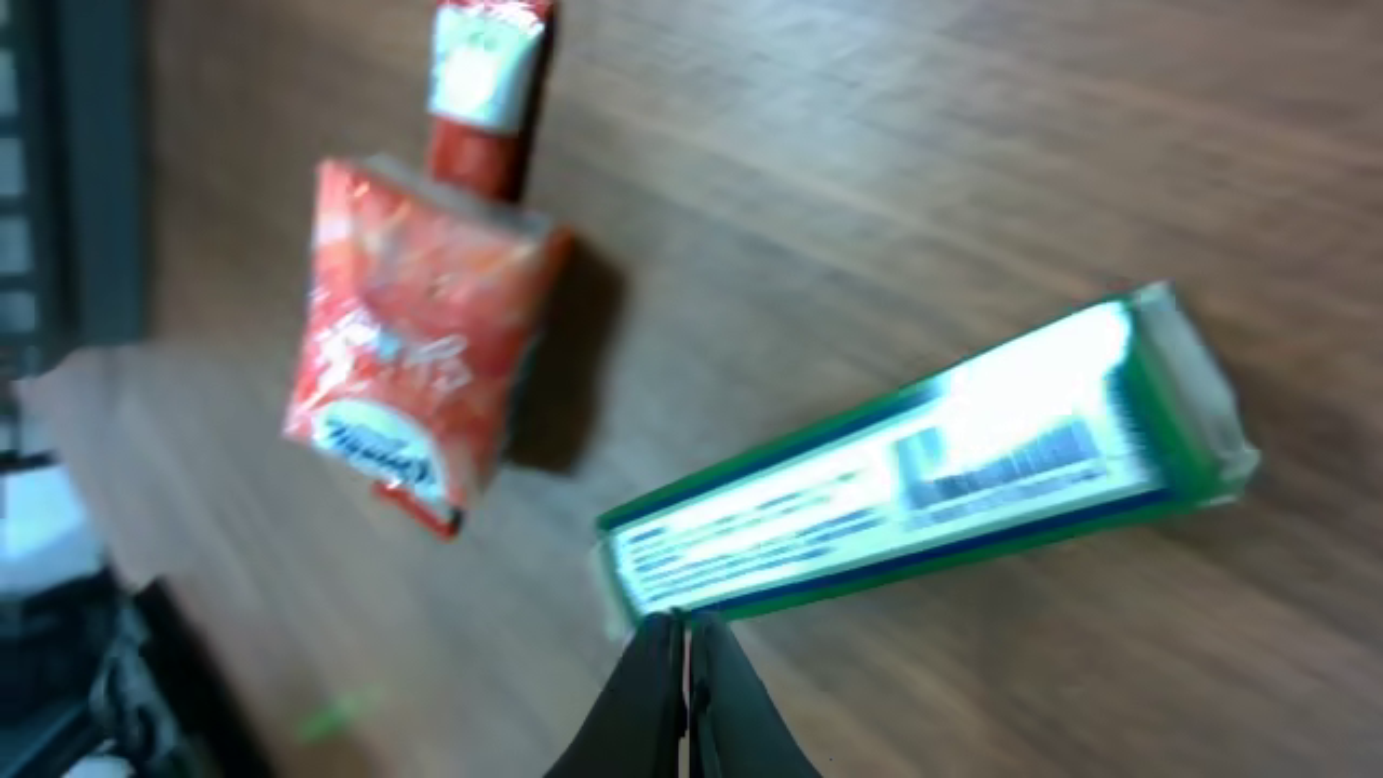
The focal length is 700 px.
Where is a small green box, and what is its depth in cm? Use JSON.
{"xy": [1064, 439], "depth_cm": 8.0}
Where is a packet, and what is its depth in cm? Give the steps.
Location: (435, 260)
Edges: (310, 313), (516, 380)
Apparent size = sqrt((516 - 310)^2 + (380 - 313)^2) = 217 px
Actual size ≈ 5.0 cm
Distance = focal length * actual size / apparent size = 700 * 5.0 / 217 = 16.1 cm
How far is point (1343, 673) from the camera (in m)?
0.092
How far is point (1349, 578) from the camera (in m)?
0.091
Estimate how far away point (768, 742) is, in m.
0.060
